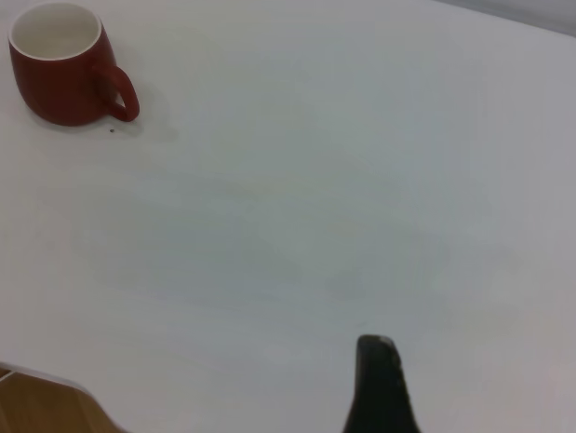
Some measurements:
Checking: how far is point (x=329, y=275) from my camera right now in cm? Return JSON. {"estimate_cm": 51.1}
Distance of point (x=343, y=206) relative to point (x=458, y=133) in cm? Return JSON. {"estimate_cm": 16.3}
Between point (x=183, y=335) and point (x=343, y=206), which is further from where the shot was taken? Return JSON. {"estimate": "point (x=343, y=206)"}
Where along the depth axis is point (x=476, y=220), counting from the camera in cm? Return JSON. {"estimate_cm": 55.7}
